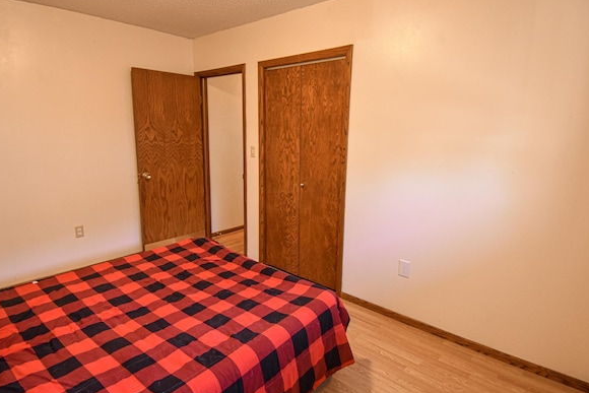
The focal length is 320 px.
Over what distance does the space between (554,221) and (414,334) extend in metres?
1.13

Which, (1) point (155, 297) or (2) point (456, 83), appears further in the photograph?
(2) point (456, 83)

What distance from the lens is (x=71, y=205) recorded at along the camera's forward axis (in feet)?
9.48

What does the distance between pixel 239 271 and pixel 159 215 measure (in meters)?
1.76

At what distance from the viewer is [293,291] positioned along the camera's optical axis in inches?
69.5

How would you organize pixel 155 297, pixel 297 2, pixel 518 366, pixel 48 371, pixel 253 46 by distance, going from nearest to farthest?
1. pixel 48 371
2. pixel 155 297
3. pixel 518 366
4. pixel 297 2
5. pixel 253 46

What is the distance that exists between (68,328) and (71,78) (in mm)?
2331

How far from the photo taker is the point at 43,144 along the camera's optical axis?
2667mm

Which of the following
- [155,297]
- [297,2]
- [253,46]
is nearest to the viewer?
[155,297]

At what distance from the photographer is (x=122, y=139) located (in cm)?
315

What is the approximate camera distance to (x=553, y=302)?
1.87 metres

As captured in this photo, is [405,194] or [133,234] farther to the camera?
[133,234]

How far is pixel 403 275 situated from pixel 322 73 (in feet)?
5.59

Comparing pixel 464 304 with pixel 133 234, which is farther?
pixel 133 234

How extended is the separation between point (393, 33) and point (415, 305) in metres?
1.93

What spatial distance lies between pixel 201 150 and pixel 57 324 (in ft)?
8.21

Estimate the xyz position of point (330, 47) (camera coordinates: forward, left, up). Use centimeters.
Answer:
(251, -28, 118)

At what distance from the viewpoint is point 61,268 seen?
291cm

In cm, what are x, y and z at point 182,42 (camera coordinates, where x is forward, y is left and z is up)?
(350, 126, 173)

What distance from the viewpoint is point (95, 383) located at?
112 cm

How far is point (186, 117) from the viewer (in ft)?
11.4

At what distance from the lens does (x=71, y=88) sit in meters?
2.77

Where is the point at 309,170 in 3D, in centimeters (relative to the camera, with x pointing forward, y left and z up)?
(282, -13, 23)
